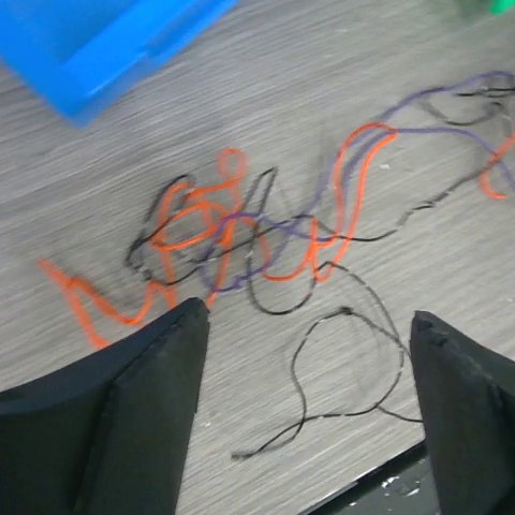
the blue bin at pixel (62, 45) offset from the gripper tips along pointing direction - 134 millimetres.
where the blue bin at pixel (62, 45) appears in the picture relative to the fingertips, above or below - Above.
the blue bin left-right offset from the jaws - 116 millimetres left.
